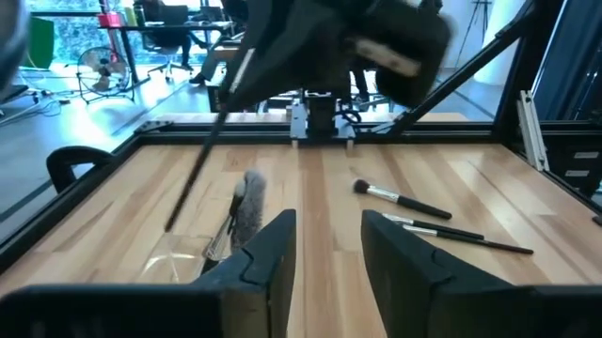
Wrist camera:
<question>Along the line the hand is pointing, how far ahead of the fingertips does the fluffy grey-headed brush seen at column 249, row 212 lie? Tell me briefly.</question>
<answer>About 10.1 centimeters.</answer>
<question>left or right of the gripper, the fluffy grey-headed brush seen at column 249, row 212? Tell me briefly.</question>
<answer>Looks like left.</answer>
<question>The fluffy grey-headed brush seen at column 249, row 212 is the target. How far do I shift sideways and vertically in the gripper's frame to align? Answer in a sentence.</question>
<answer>Move 4.9 centimeters to the left and 4.8 centimeters down.</answer>
